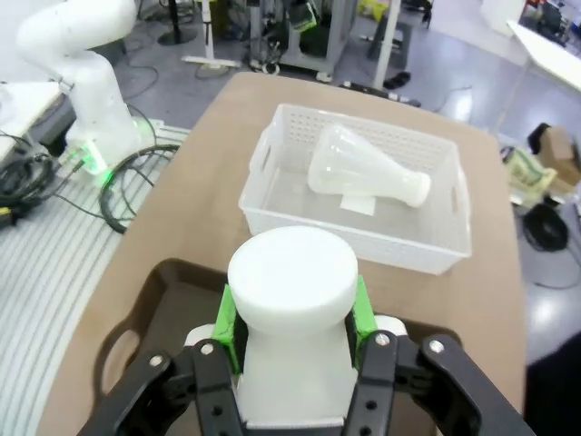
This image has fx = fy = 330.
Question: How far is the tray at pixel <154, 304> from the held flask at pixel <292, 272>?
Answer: 30.6 cm

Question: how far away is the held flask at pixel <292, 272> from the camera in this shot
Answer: 12.3 cm

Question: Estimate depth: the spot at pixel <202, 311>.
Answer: 37.4 cm

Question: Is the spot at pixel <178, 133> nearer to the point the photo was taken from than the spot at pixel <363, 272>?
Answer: no

